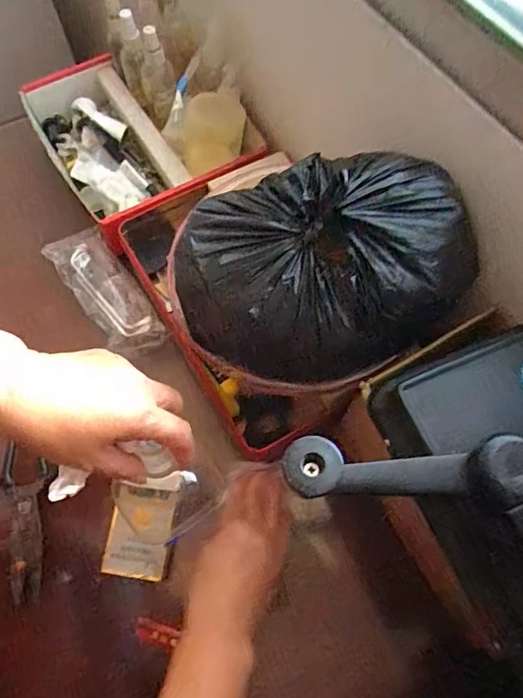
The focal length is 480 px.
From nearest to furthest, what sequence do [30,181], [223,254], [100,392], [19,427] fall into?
[19,427]
[100,392]
[223,254]
[30,181]

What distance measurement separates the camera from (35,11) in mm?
1001

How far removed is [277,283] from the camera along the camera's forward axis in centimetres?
33.0

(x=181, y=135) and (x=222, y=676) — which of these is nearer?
(x=222, y=676)

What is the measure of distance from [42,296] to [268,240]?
433 millimetres

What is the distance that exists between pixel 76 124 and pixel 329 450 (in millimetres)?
571

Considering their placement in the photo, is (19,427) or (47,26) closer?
(19,427)

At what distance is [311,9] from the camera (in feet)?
1.682

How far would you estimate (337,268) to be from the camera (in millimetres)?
327

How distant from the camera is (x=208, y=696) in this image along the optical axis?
0.322 meters

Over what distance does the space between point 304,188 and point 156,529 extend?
31.9cm

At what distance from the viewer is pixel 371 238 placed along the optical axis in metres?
0.324

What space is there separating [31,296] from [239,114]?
36.2 centimetres

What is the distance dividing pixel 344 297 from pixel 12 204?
50.8cm

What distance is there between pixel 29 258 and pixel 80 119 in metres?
0.193

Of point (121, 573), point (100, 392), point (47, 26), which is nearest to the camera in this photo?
point (100, 392)

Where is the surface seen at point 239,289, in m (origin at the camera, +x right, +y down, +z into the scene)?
(-0.015, -0.042, 0.334)

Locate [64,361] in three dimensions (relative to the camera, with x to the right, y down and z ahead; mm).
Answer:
(-127, 8, 310)

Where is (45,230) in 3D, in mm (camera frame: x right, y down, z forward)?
(-285, -156, 634)

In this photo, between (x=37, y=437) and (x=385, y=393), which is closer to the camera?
(x=37, y=437)

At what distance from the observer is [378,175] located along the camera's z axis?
0.332 m

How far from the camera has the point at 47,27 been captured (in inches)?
41.34

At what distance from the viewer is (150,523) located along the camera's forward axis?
437 millimetres
